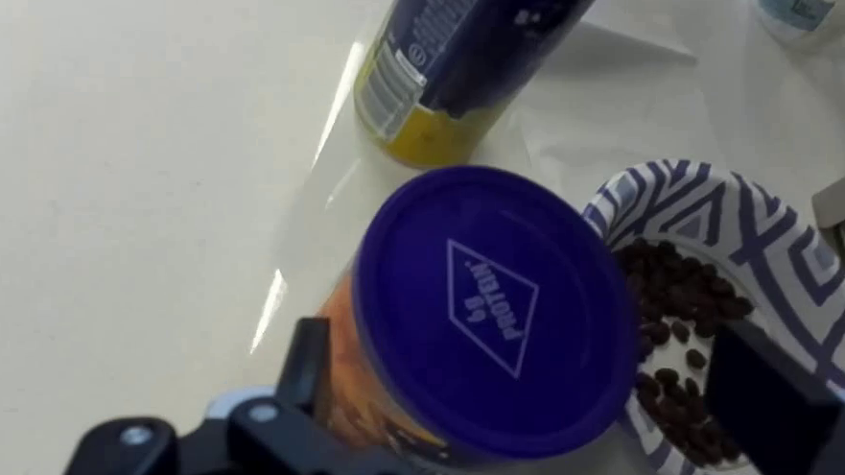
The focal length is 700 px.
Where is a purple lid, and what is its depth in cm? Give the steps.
Location: (493, 305)
Edge pixels: (425, 173), (564, 451)
Size in the image = √((564 - 425)² + (451 - 173)²) = 311 px
Actual size ≈ 8.5 cm
Depth = focal length · actual size / size in the image = 700 · 8.5 / 311 = 19.1 cm
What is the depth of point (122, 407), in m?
0.209
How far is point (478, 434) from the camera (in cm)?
17.5
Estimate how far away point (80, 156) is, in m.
0.237
